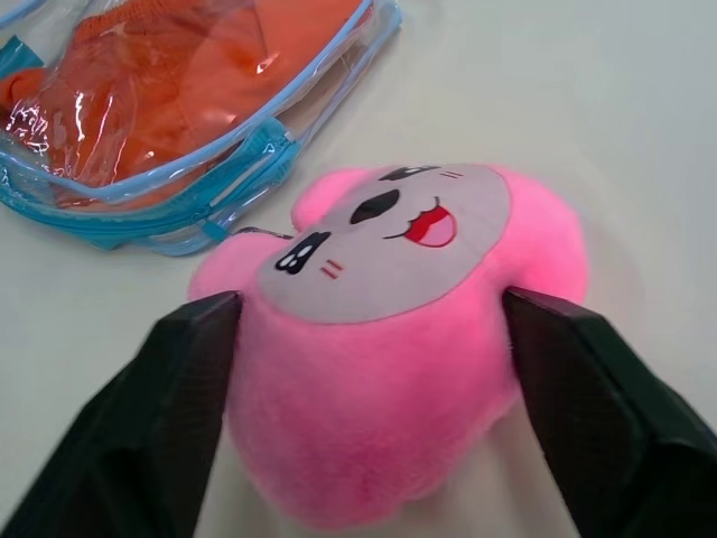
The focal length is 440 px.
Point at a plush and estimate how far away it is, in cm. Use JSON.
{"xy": [392, 337], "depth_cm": 7.9}
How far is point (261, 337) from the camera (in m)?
0.09
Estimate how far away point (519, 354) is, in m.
0.09
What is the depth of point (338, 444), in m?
0.08
